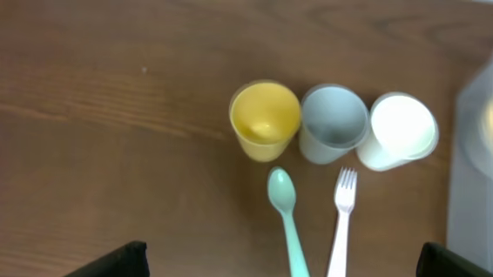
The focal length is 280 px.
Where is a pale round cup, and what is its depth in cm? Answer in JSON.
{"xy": [403, 131], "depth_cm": 33.5}
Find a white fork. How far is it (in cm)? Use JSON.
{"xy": [345, 187], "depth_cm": 36.8}
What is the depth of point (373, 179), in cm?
37.9
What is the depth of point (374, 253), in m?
0.347
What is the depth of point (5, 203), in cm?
32.5
